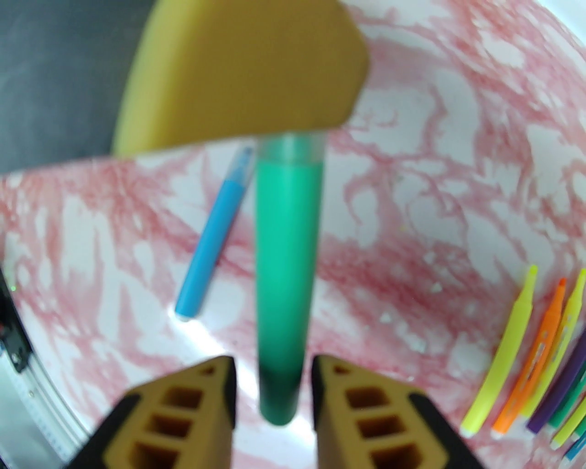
Depth to the blue pen at pixel column 230, row 194, please. Measure in meters. 0.190m
In the real world, how wide is the blue pen at pixel column 230, row 194? Measure in meters. 0.015m
How much does the blue pen at pixel column 230, row 194 measure along its longest side? Measure in meters. 0.122m
For the log: distance between the blue pen at pixel column 230, row 194 and the green pen at pixel column 290, row 166? Measure in meters. 0.131m
What depth would a depth sensor at the camera report for the yellow highlighter at pixel column 511, row 340? Measure in meters. 0.135m
Tell me the distance from the camera to the green pen at pixel column 290, row 166. Measure in meters. 0.063m
